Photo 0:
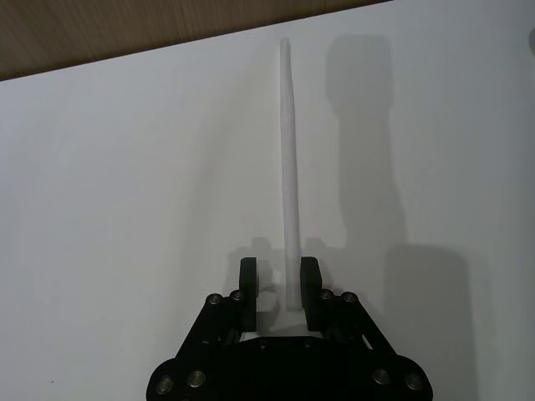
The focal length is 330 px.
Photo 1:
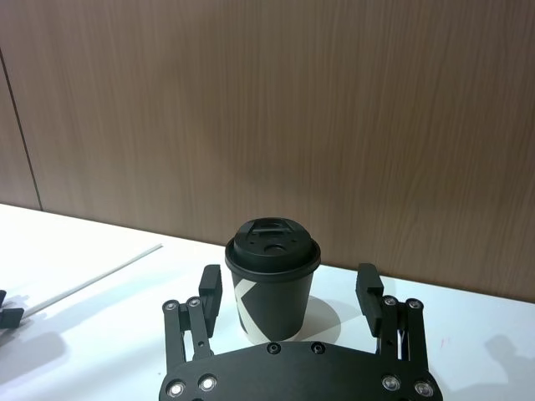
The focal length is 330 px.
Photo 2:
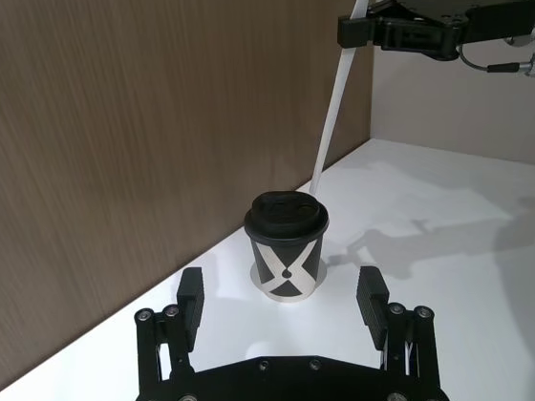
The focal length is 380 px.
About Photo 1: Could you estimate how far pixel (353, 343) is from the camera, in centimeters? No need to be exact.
Around 33 centimetres.

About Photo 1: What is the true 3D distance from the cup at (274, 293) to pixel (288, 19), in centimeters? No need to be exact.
Around 29 centimetres.

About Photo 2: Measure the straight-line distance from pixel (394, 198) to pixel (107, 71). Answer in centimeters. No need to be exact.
Around 47 centimetres.

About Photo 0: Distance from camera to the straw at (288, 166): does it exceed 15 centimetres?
Yes.

